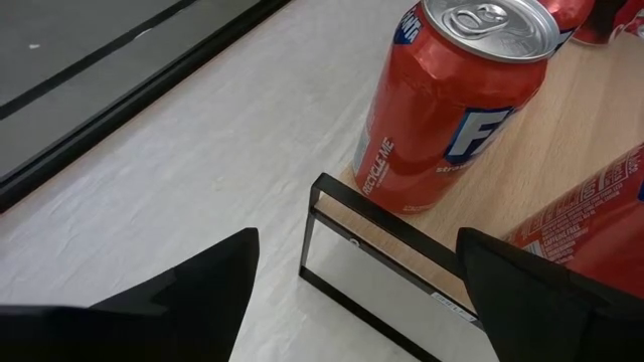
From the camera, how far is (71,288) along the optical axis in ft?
0.99

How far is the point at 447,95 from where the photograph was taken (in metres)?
0.12

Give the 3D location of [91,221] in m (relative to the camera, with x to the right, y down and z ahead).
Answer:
(-0.244, 0.039, 0.336)

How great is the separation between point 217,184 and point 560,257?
326mm

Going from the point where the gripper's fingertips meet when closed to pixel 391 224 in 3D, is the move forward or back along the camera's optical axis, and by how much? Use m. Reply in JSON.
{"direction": "forward", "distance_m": 0.067}

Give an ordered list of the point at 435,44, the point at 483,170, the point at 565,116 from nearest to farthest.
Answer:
the point at 435,44
the point at 483,170
the point at 565,116

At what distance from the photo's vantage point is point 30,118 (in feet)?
1.35

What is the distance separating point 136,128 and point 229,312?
15.48 inches

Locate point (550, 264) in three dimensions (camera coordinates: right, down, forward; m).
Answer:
(0.053, 0.019, 0.075)

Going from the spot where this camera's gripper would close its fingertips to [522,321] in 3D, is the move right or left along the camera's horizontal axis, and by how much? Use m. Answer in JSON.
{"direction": "right", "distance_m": 0.035}

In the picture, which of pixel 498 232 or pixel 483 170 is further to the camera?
pixel 483 170

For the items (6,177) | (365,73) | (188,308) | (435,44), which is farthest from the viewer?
(365,73)

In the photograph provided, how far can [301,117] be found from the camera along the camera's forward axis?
43.9cm

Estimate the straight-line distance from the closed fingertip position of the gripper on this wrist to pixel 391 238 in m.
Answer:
0.10

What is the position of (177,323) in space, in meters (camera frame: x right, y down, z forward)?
(-0.028, 0.027, 0.062)

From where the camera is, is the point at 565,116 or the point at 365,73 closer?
the point at 565,116

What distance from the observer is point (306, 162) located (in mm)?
403

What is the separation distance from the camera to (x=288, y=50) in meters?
0.51

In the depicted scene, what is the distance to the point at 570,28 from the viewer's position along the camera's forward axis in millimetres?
161

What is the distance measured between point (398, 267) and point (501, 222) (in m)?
0.08

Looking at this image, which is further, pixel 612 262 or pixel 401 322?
pixel 401 322

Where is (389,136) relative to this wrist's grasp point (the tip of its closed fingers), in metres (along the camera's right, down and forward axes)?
(0.021, -0.042, 0.049)

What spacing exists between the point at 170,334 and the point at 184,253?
0.971 feet

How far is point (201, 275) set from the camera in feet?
0.24

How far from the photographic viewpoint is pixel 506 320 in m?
0.08

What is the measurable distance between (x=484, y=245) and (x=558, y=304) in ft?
0.09

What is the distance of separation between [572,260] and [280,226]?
26.7cm
